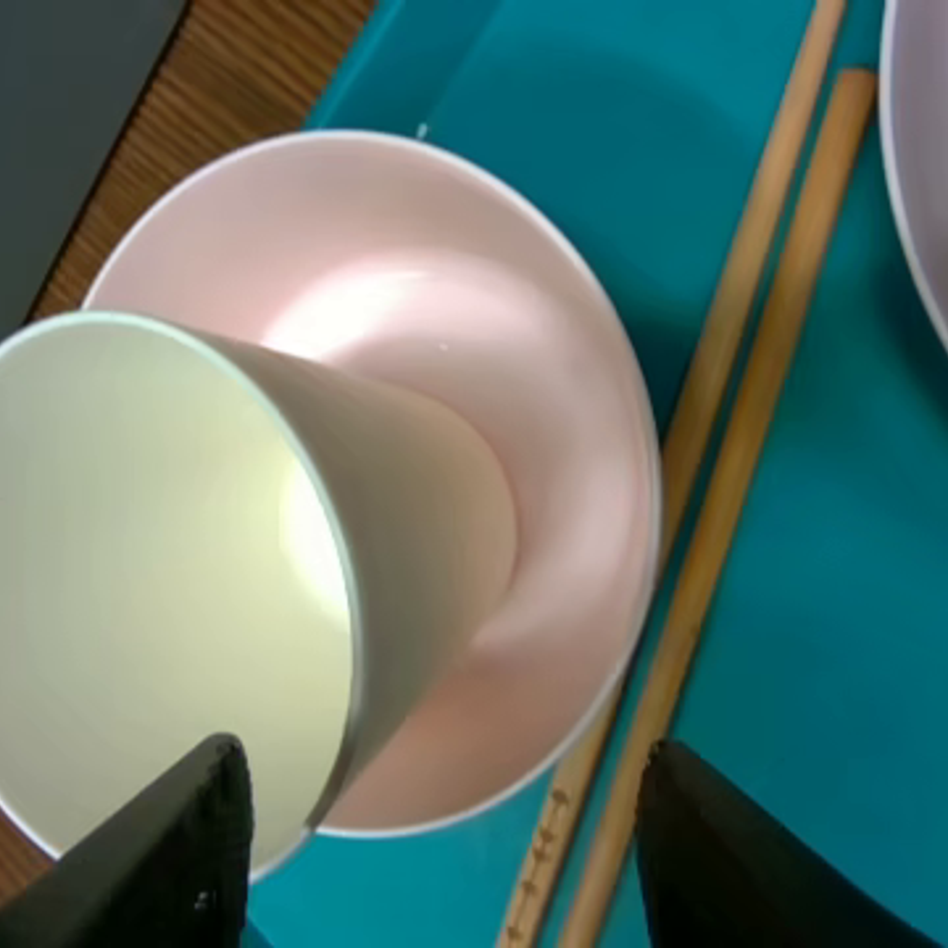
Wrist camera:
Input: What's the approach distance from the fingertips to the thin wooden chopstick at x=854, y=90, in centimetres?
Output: 9.2 centimetres
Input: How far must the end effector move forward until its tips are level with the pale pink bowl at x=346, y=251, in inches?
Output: 3.9 inches
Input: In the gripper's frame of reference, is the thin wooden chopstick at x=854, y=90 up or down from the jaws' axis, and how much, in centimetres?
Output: 7.0 centimetres up
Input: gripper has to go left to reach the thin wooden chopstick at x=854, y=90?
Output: nope
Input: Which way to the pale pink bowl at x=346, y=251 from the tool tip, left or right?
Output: left
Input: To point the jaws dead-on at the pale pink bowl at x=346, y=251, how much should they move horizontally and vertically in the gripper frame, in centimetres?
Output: 1.9 centimetres left / 4.0 centimetres up
